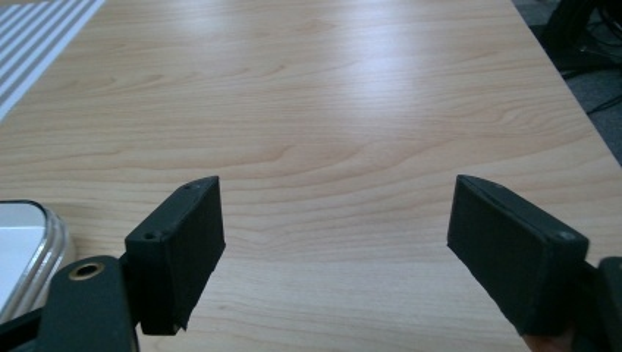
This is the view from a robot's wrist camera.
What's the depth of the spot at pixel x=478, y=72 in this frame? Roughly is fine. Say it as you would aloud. Twenty-five centimetres
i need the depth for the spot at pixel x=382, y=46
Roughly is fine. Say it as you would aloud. Twenty-nine centimetres
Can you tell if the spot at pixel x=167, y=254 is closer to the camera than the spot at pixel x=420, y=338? Yep
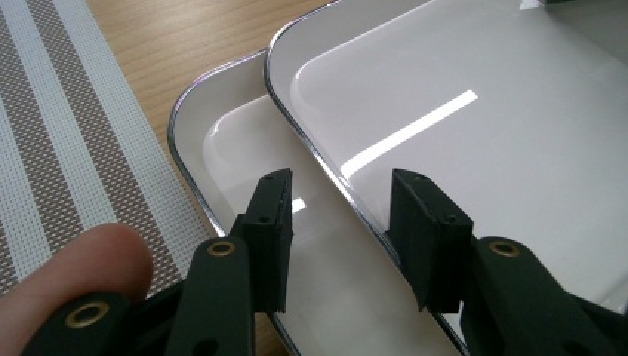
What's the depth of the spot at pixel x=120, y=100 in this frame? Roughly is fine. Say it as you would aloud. Fourteen centimetres
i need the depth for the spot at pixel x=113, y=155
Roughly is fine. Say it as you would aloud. Thirteen centimetres
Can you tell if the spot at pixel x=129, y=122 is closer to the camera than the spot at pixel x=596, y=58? Yep
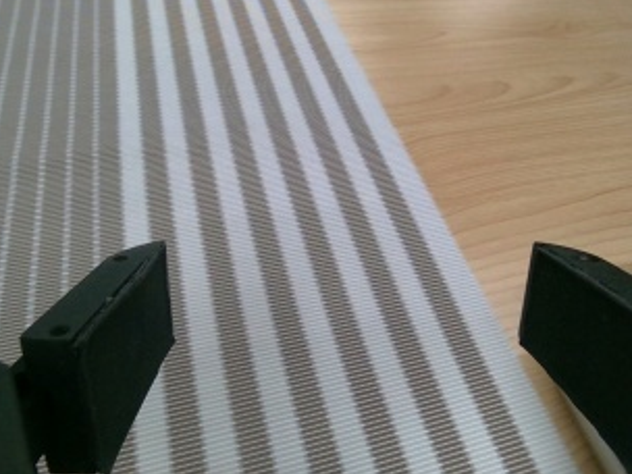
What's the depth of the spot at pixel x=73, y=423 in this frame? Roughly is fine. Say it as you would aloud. Seven centimetres
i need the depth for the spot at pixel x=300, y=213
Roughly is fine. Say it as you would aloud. Twenty-two centimetres
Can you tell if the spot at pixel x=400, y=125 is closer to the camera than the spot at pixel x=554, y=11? Yep
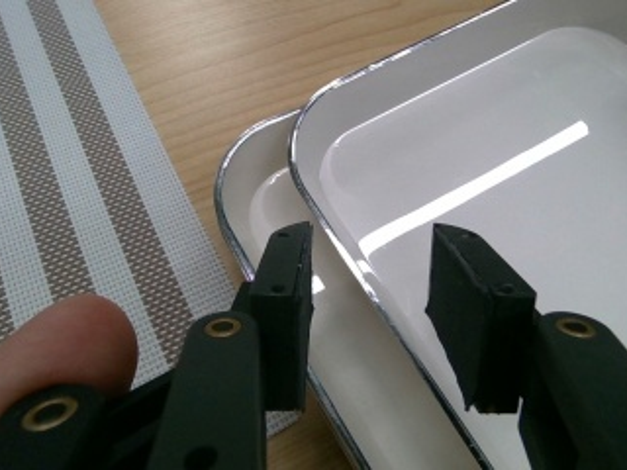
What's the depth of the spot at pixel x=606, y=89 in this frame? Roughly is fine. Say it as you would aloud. Eighteen centimetres
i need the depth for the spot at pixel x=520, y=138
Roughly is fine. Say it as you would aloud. Sixteen centimetres
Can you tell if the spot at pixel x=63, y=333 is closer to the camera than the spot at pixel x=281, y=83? Yep
